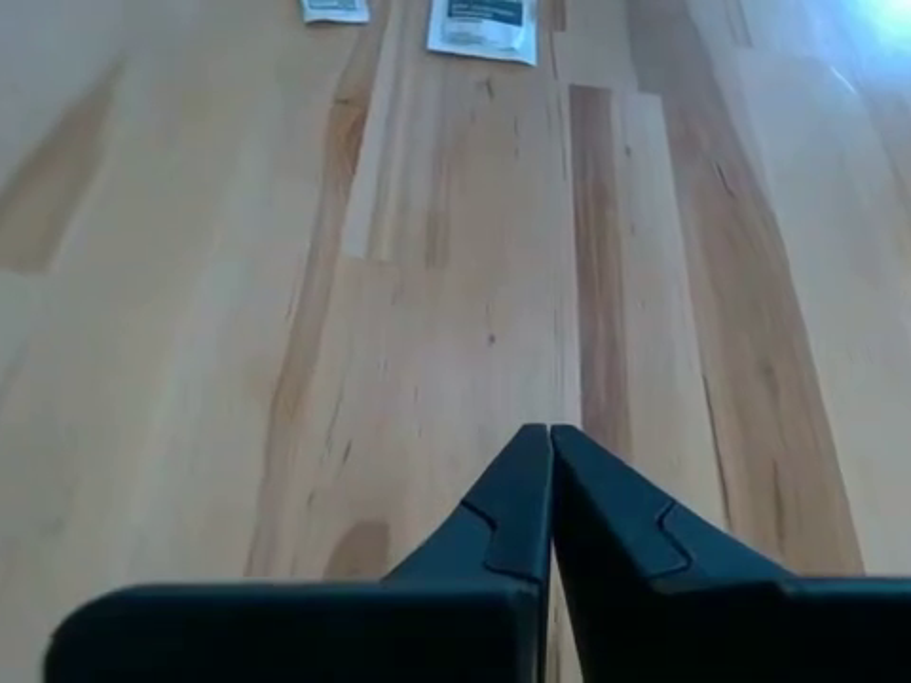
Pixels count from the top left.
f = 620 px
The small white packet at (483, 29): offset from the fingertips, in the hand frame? Looks like 1.8 cm left, 9.3 cm up and 23.6 cm forward.
